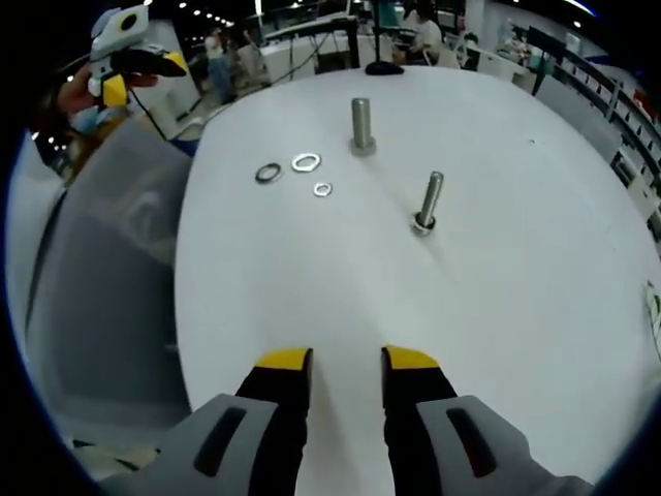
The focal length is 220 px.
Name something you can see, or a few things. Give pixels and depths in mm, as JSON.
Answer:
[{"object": "large bolt", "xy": [362, 125], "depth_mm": 203}, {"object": "small bolt", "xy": [429, 203], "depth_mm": 148}]

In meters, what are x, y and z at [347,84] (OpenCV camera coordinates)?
(0.020, -0.369, 0.383)

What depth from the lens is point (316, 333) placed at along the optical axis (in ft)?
0.47

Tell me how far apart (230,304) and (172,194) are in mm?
230

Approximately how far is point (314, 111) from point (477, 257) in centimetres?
32.9

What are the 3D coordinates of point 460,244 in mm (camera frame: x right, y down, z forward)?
(103, -5, 166)

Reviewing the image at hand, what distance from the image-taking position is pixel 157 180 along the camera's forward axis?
0.763 ft

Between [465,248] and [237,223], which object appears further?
[237,223]

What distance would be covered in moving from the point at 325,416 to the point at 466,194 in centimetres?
23.1

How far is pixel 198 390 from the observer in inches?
4.91

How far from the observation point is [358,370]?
0.424 feet

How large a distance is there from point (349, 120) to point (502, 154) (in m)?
0.23

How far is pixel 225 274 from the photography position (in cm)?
17.6

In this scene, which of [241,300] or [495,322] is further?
[241,300]

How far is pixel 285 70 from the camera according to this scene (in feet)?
4.55

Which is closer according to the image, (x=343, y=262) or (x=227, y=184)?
(x=343, y=262)

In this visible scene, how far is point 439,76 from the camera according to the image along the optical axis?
0.42 m

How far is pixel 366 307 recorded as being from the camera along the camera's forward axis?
0.15 meters
